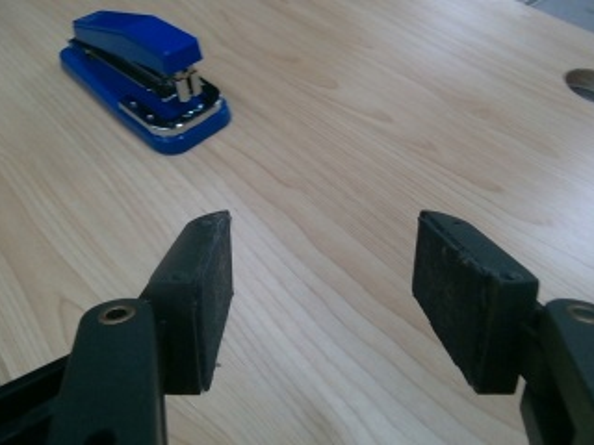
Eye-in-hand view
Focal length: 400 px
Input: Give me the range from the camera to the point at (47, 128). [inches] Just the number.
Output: 10.0
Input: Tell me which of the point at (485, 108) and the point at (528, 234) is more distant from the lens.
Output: point at (485, 108)
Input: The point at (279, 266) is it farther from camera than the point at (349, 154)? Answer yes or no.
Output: No
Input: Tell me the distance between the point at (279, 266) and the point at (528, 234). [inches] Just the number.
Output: 5.4
